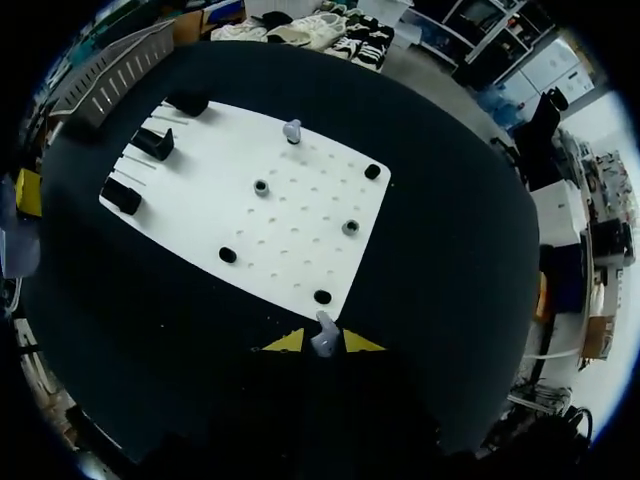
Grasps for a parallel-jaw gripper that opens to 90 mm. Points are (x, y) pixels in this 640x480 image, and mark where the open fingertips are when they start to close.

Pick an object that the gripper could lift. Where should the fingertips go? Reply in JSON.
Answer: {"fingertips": [[271, 142], [310, 143]]}

